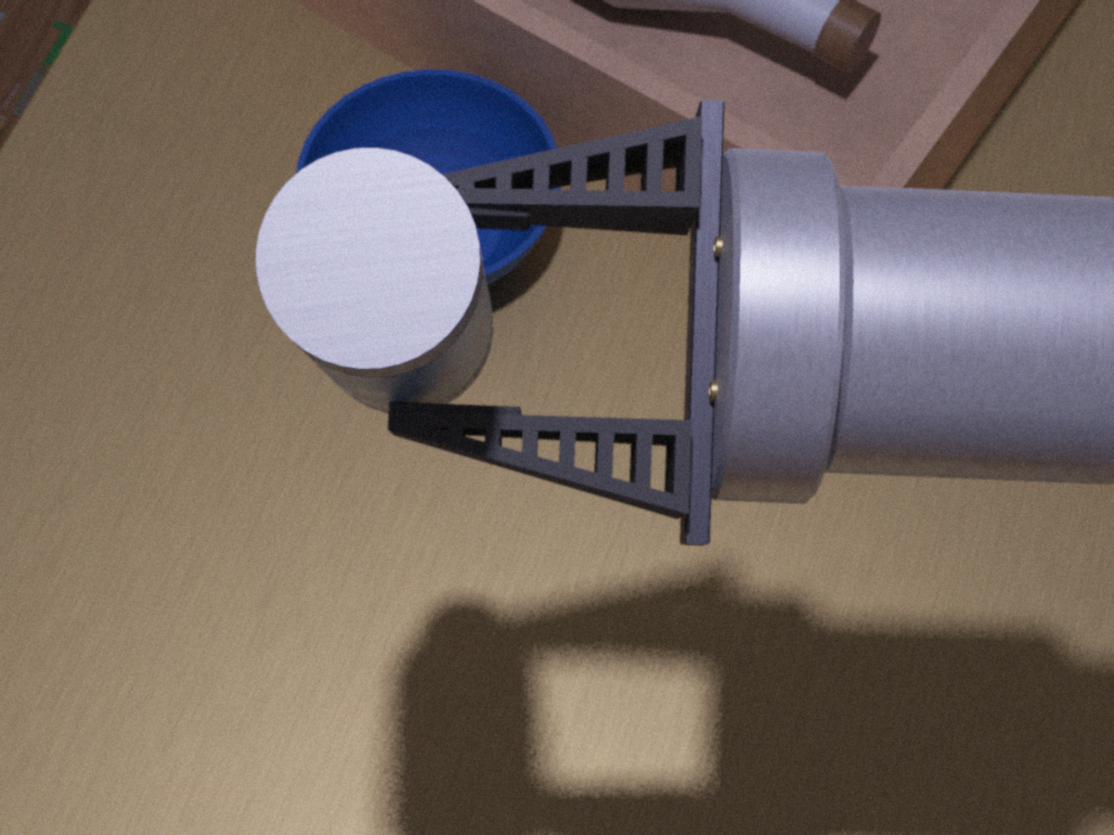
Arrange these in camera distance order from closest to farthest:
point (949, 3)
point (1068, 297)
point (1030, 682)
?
point (1068, 297), point (1030, 682), point (949, 3)

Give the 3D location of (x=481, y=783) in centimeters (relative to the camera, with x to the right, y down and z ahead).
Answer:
(-2.9, 14.2, 67.9)

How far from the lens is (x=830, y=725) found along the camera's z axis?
69.0 cm

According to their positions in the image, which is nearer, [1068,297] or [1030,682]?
[1068,297]

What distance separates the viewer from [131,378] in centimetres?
76.2

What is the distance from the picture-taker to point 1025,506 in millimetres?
734

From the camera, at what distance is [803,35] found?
794 millimetres

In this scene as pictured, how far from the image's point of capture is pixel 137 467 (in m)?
0.742

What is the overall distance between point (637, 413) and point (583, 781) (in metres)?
0.163

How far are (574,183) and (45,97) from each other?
1.638 ft

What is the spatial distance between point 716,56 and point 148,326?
11.67 inches

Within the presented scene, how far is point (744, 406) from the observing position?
382 millimetres

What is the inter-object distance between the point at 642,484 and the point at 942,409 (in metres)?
0.069

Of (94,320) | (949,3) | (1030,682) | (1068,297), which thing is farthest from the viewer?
(949,3)

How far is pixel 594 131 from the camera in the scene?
0.785m

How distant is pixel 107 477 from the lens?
740 millimetres

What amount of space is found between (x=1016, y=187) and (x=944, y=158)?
5.9 centimetres

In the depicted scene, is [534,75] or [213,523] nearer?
[213,523]

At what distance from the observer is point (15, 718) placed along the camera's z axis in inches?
27.21

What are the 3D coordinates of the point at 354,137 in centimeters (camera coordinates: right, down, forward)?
(-9.1, -12.6, 79.0)

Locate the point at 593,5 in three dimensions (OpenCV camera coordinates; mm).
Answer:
(18, -201, 854)

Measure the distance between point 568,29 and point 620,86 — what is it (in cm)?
3.6

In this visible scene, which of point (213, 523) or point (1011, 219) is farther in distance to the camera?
point (213, 523)
